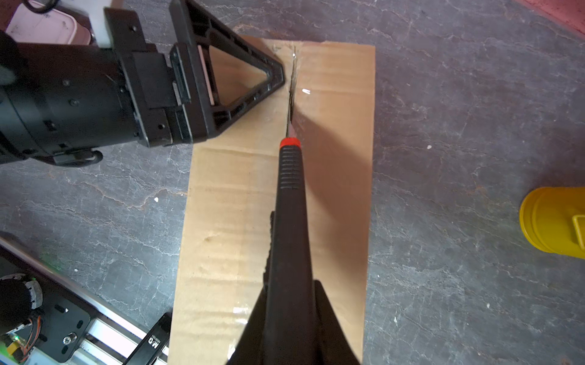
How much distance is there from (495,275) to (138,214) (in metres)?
0.535

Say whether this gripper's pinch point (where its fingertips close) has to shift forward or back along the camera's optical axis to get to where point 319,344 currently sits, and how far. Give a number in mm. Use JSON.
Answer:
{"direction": "back", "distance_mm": 34}

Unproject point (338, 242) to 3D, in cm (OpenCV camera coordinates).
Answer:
(3.5, 4.2, 14.3)

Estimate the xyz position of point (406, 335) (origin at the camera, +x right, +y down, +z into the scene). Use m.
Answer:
(0.169, 0.214, 0.296)

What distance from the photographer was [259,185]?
0.146 metres

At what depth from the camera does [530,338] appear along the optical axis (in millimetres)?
298

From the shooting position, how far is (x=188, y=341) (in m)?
0.135

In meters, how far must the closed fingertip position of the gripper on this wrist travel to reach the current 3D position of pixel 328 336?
0.033

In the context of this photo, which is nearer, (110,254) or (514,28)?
(110,254)

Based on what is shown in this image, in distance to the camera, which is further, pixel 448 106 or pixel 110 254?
pixel 448 106

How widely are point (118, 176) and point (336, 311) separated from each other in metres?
0.344

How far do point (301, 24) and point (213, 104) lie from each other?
29.7 centimetres

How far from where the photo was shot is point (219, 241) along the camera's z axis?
142 millimetres

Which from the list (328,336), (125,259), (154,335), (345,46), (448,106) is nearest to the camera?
(328,336)

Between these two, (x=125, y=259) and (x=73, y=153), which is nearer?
(x=73, y=153)

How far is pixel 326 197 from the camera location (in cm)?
14.6

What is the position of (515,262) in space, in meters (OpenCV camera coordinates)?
(0.338, 0.119, 0.306)

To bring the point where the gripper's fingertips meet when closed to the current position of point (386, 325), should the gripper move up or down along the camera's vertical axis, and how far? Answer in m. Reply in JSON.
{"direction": "down", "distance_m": 0.150}

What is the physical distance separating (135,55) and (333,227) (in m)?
0.148

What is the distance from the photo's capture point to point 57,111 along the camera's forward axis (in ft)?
0.352

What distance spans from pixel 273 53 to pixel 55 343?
0.439 meters

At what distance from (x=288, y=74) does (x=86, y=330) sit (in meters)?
0.411

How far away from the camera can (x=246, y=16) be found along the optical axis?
0.331 m

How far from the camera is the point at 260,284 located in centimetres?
14.0

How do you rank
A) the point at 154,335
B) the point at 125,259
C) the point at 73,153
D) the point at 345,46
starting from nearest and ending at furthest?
1. the point at 73,153
2. the point at 345,46
3. the point at 154,335
4. the point at 125,259

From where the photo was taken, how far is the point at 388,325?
0.972 feet

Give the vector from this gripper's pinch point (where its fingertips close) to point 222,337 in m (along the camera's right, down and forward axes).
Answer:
(-0.043, 0.049, 0.042)
